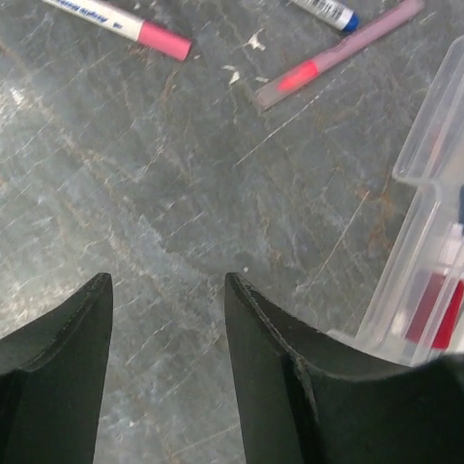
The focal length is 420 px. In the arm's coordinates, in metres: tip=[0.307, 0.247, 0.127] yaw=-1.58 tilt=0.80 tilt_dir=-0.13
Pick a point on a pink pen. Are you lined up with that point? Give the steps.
Pink pen: at (278, 89)
Going straight down, the gripper lands at: (146, 242)
Error right in the image ≈ 0.081 m
Error up in the image ≈ 0.095 m
Image right, in the arm's axes = (cos(yaw), sin(yaw)) = (cos(-1.58), sin(-1.58)) = (-0.009, -1.000)
Image up, in the arm's axes = (-sin(yaw), cos(yaw)) = (1.000, -0.009)
Move = error right × image right + error up × image up = 0.081 × (-0.009, -1.000) + 0.095 × (1.000, -0.009) = (0.094, -0.082) m
New position = tip + move = (0.307, 0.247) + (0.094, -0.082) = (0.401, 0.165) m
Length of the move = √(0.094² + (-0.082)²) = 0.125 m
Lined up (within 0.02 m)? 0.125 ≥ 0.02, so no
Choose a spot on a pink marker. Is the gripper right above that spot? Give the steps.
Pink marker: at (159, 38)
Going straight down, the gripper lands at: (146, 242)
Error right in the image ≈ 0.007 m
Error up in the image ≈ 0.122 m
Image right, in the arm's axes = (cos(yaw), sin(yaw)) = (cos(-1.58), sin(-1.58)) = (-0.009, -1.000)
Image up, in the arm's axes = (-sin(yaw), cos(yaw)) = (1.000, -0.009)
Move = error right × image right + error up × image up = 0.007 × (-0.009, -1.000) + 0.122 × (1.000, -0.009) = (0.122, -0.008) m
New position = tip + move = (0.307, 0.247) + (0.122, -0.008) = (0.429, 0.239) m
Length of the move = √(0.122² + (-0.008)²) = 0.122 m
Lined up (within 0.02 m)? 0.122 ≥ 0.02, so no
